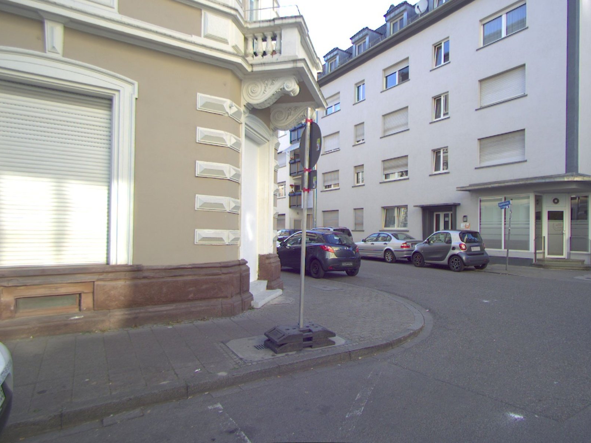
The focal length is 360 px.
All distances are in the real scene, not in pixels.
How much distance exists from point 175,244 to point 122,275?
865 millimetres

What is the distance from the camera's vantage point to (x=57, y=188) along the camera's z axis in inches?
211

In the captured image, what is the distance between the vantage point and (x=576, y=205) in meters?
17.9

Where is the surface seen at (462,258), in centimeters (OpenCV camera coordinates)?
(621, 132, 1323)

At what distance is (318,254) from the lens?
11084 mm

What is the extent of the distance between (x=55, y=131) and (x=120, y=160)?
3.03 ft

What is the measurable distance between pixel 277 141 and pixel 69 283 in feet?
17.4

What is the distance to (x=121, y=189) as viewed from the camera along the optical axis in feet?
18.2

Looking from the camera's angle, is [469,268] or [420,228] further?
[420,228]

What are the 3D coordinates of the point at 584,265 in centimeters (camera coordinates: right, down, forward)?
(1158, 172, 1400)

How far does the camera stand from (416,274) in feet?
37.5

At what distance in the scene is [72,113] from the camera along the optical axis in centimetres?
548

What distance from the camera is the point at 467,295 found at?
8147 mm

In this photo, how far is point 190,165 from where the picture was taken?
6043mm

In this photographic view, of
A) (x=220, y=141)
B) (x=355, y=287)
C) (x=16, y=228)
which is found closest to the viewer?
(x=16, y=228)

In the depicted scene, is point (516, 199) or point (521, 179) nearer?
point (521, 179)

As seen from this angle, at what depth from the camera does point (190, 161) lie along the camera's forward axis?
6024 millimetres

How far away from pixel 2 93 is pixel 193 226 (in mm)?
2998

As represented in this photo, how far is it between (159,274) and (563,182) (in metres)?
15.0

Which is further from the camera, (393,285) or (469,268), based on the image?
(469,268)

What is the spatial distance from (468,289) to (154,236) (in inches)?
289

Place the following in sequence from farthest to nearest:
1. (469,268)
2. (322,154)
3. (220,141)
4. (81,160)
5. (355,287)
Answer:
1. (322,154)
2. (469,268)
3. (355,287)
4. (220,141)
5. (81,160)

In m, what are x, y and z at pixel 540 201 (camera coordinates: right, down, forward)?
(10.60, -0.85, 15.22)
